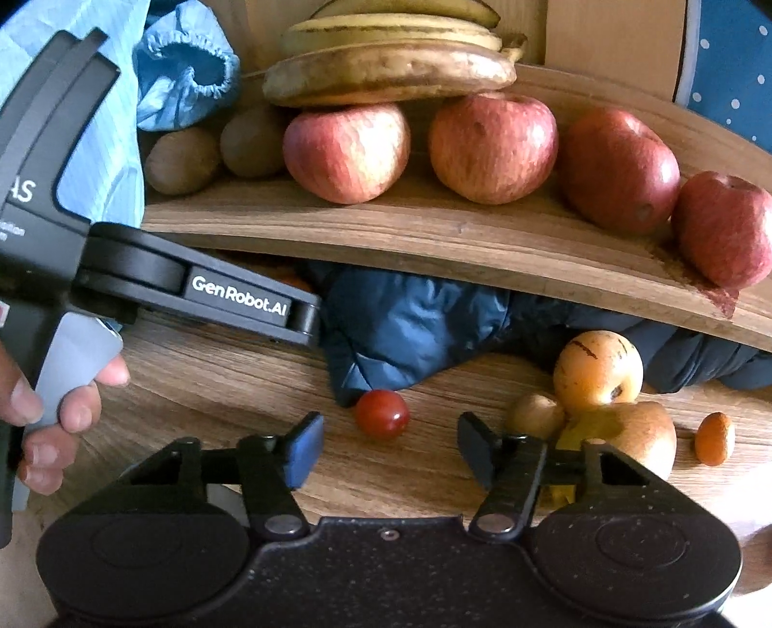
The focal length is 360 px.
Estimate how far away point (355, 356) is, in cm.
18.3
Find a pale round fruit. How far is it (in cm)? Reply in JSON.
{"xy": [599, 369], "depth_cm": 14.0}
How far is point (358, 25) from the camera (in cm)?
12.7
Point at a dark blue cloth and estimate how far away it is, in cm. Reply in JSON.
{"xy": [392, 330], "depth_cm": 17.2}
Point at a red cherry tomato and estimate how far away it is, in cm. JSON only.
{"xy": [381, 413], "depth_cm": 16.0}
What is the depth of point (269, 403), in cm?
18.5
